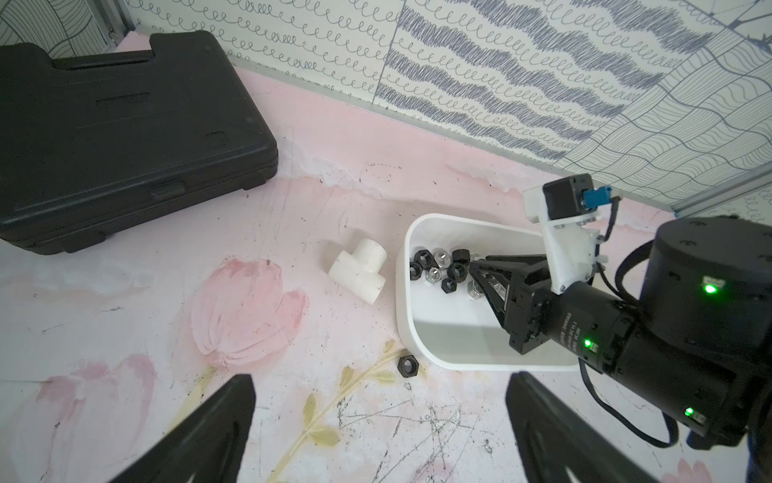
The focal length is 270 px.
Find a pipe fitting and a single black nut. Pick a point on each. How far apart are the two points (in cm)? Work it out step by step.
Pipe fitting: pixel (359, 269), depth ≈ 31.4 cm
Single black nut: pixel (408, 364), depth ≈ 30.8 cm
Difference in the image plane ≈ 11.5 cm
Depth difference = 31.4 − 30.8 = 0.6 cm
Straight-line distance = √(difference in the image plane² + depth difference²) = √(11.5² + 0.6²) = 11.5 cm
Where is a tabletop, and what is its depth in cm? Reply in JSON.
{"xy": [292, 200], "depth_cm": 35.3}
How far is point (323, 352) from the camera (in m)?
0.288
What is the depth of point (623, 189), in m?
0.633
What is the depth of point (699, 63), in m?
0.406
